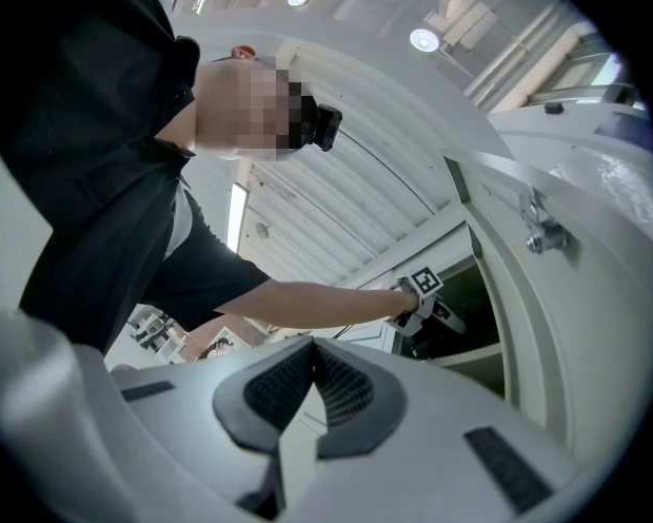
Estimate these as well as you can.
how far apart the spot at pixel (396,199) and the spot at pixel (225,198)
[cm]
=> Around 215.1 centimeters.
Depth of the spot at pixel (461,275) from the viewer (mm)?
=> Around 354 millimeters.
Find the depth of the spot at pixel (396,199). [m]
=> Around 1.293 meters.
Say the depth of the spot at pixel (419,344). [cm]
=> Around 33.7 centimeters.
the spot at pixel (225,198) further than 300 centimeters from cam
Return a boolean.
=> False
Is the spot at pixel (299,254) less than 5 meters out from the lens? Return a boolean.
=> True
